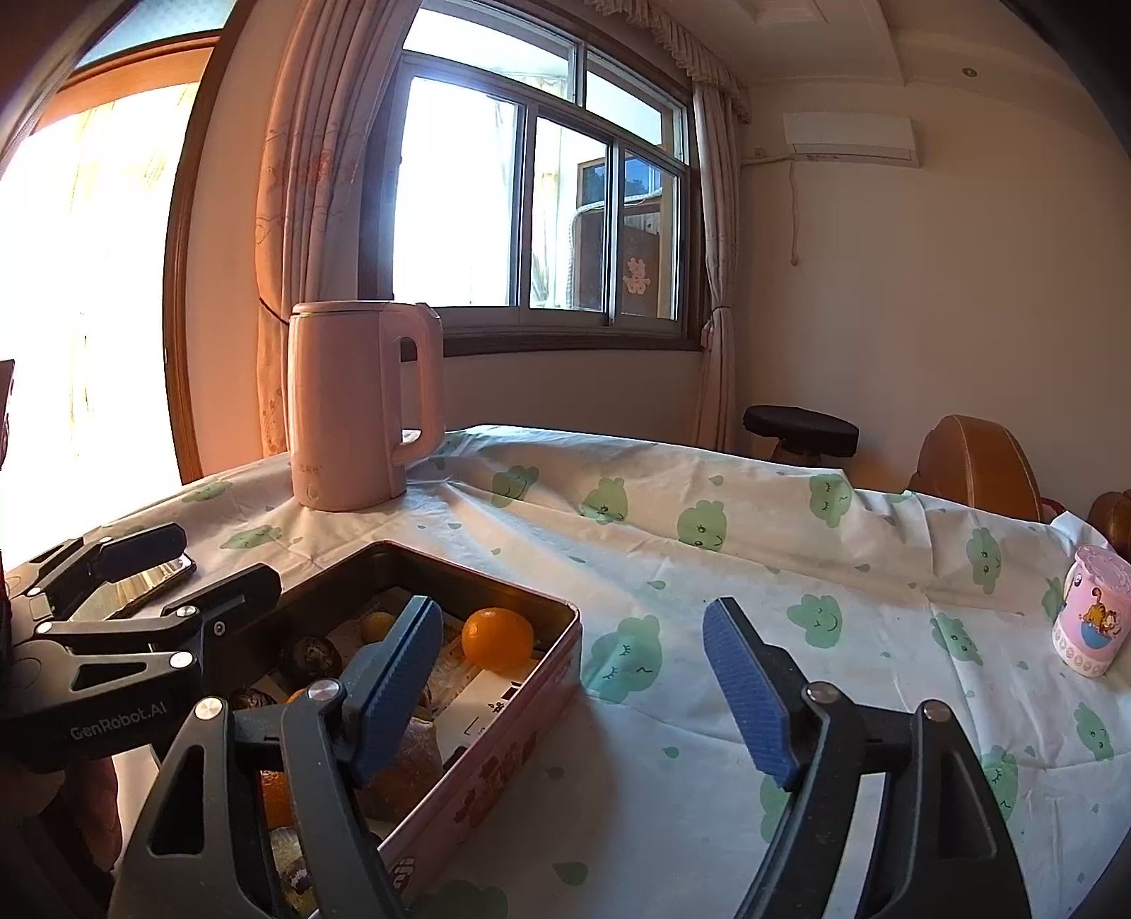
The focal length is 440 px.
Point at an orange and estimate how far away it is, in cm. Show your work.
Location: (496, 636)
Endpoints: (461, 639), (533, 639)
Apparent span = 533 - 461 = 72 px
Actual span ~ 3.8 cm
Depth = focal length * actual span / apparent span = 440 * 3.8 / 72 = 23.2 cm
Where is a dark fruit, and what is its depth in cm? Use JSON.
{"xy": [312, 659], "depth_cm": 18.5}
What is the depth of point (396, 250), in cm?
108.0
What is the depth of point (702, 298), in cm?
213.7
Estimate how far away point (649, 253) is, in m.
1.952
